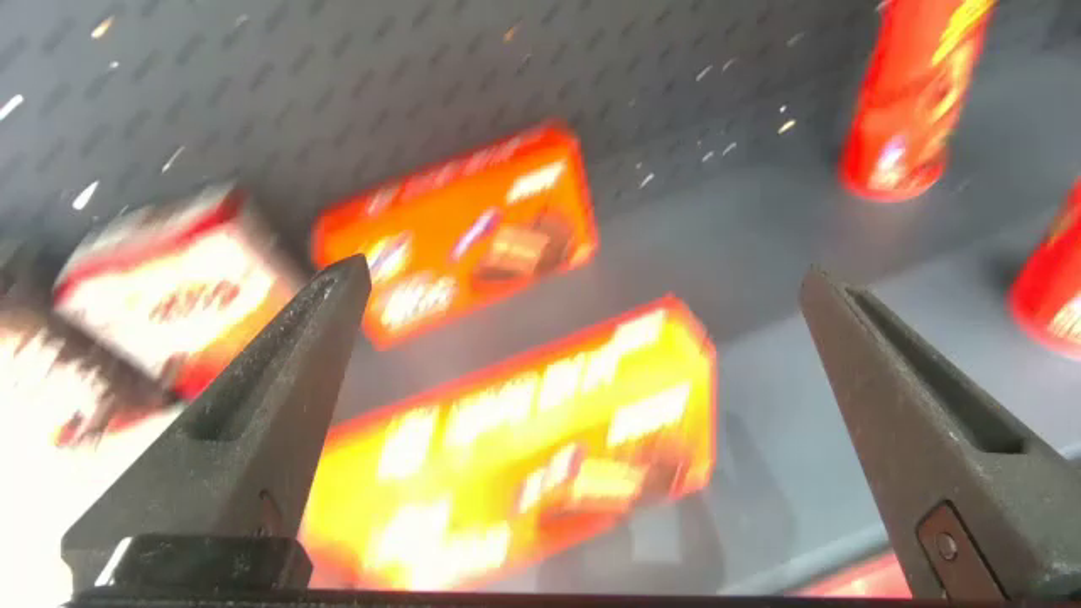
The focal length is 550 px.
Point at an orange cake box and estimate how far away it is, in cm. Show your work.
Position in the image: (475, 227)
Edges: (432, 168), (489, 303)
Apparent span = sqrt((489 - 432)^2 + (303 - 168)^2) = 147 px
Physical span ≈ 10.5 cm
Distance = focal length * physical span / apparent span = 550 * 10.5 / 147 = 39.3 cm
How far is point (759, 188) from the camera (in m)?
0.43
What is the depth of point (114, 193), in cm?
31.9
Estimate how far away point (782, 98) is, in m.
0.43
